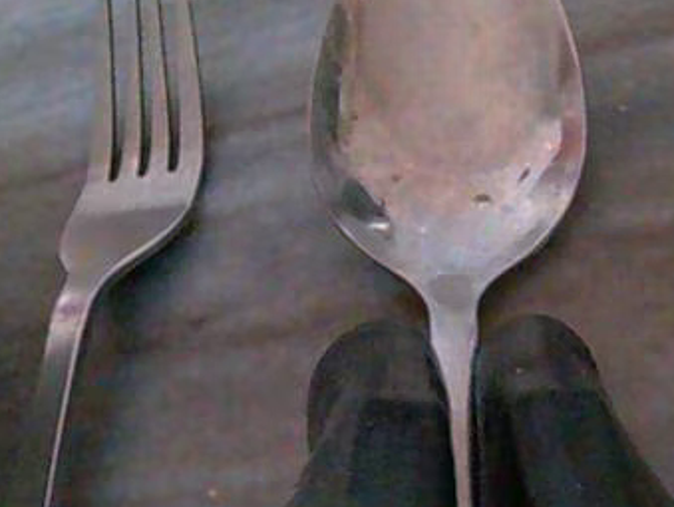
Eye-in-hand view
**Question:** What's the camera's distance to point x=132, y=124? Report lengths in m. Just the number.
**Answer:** 0.139

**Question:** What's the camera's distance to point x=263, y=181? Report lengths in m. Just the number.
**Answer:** 0.124

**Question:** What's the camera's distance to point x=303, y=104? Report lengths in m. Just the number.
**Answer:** 0.130

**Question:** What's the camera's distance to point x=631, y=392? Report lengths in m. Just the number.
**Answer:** 0.091

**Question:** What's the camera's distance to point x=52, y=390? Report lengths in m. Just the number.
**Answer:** 0.107

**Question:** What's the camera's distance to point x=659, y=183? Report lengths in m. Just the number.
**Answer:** 0.105

